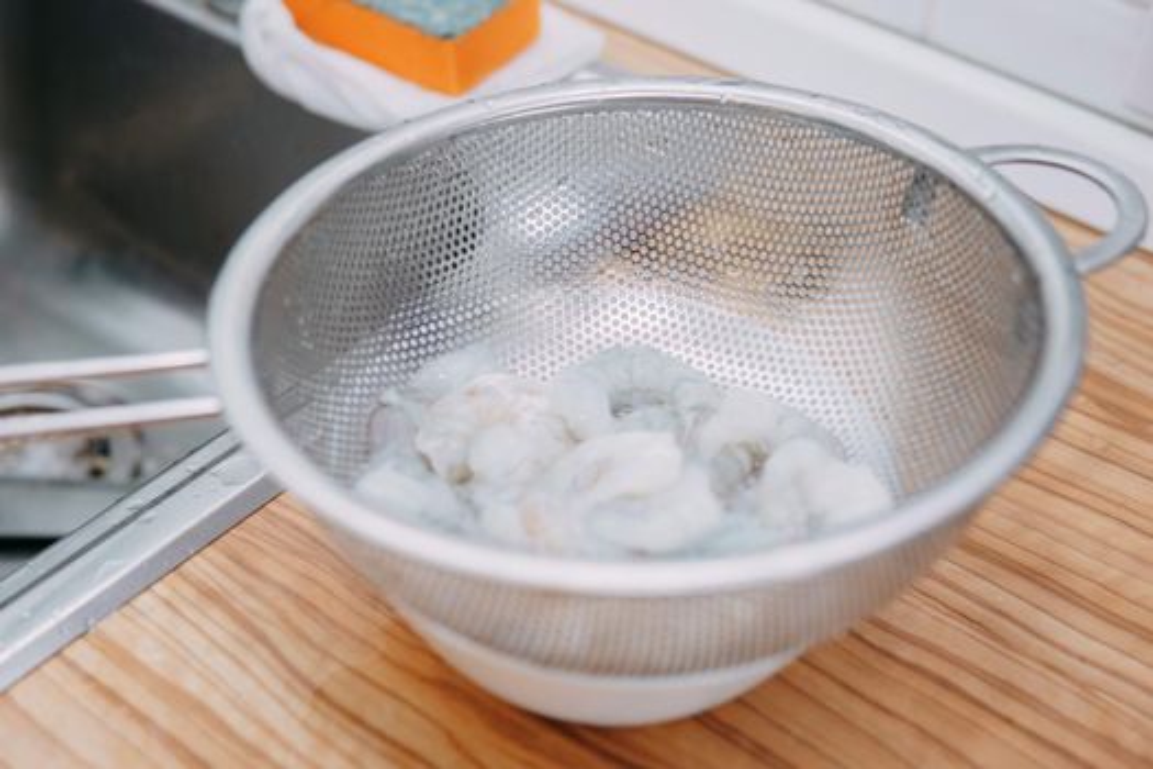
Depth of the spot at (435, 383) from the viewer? 0.604 m
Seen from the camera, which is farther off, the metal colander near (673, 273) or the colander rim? the metal colander
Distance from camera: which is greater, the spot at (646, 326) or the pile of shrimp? the spot at (646, 326)
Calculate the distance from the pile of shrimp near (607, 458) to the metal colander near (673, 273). 0.113 m
